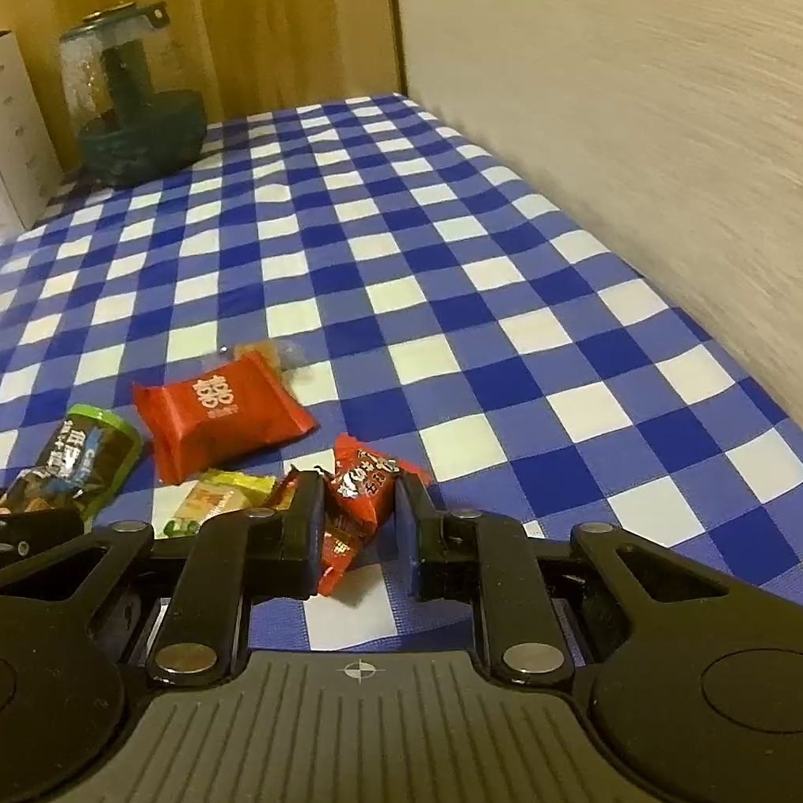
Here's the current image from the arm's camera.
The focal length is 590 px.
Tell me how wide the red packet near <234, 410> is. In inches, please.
Approx. 1.4 inches
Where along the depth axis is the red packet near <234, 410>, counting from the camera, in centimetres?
Approx. 22.9 centimetres
